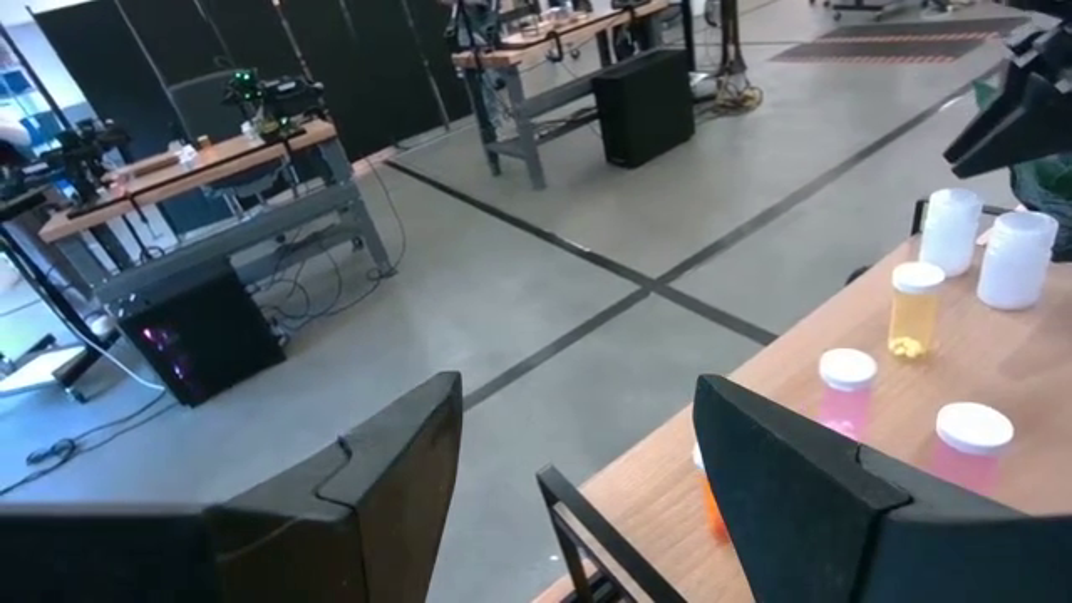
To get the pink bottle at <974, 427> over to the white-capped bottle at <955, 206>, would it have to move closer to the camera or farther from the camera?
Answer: farther
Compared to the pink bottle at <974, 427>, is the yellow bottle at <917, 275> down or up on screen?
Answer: up
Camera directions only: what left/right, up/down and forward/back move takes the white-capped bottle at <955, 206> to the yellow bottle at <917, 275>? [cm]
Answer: 6.4 left, 5.2 down and 5.1 back
